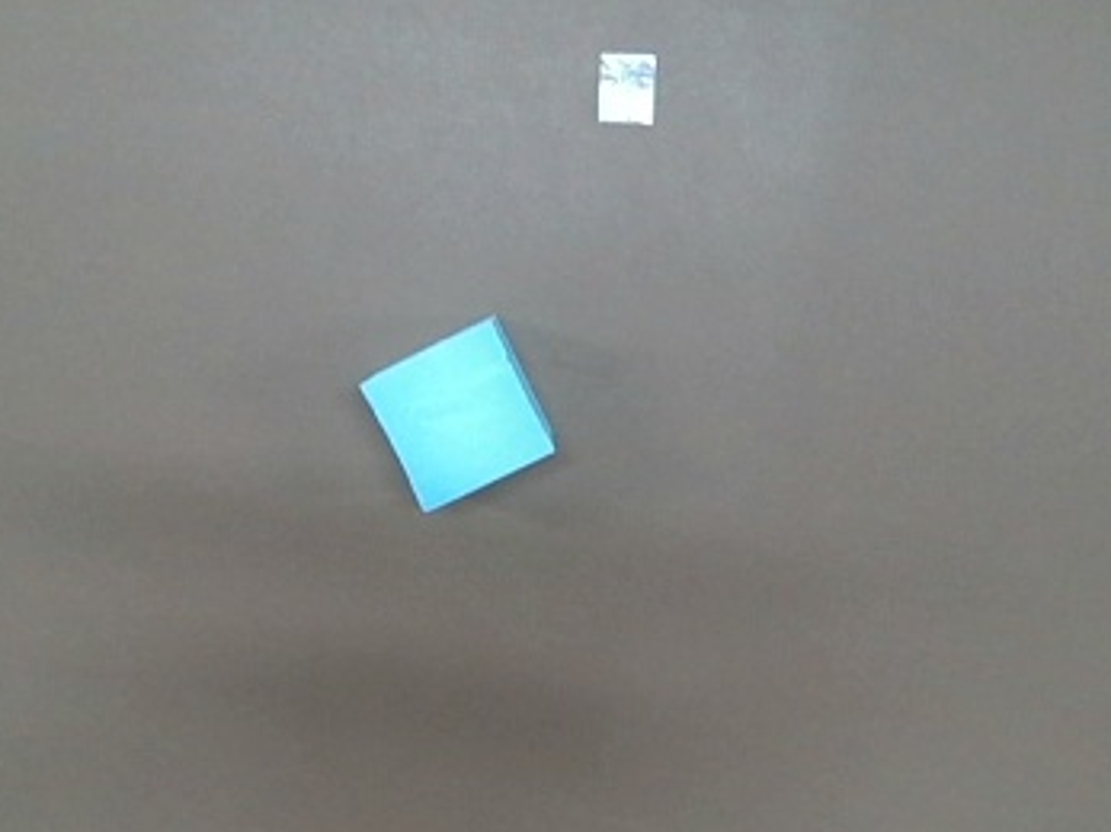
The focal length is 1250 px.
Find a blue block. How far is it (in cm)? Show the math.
Pixel: (459, 414)
Opposite edges: (426, 347), (492, 485)
Size in the image = sqrt((492 - 426)^2 + (485 - 347)^2) = 153 px
True size ≈ 6.3 cm
Depth = focal length * true size / size in the image = 1250 * 6.3 / 153 = 51.5 cm
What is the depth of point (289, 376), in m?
0.566
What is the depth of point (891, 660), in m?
0.579
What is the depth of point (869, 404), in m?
0.562
